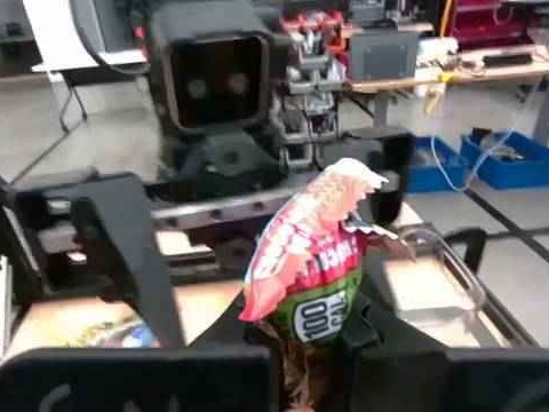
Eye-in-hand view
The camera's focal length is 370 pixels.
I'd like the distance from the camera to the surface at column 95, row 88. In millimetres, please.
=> Approx. 4594 mm.
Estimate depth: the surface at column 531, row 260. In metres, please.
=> Approx. 1.913 m.
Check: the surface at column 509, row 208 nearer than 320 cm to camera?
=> Yes.
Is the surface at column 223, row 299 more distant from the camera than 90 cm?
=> No.
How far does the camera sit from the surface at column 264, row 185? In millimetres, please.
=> Approx. 176 mm.
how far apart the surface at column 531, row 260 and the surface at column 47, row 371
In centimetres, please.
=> Approx. 230.1 cm.
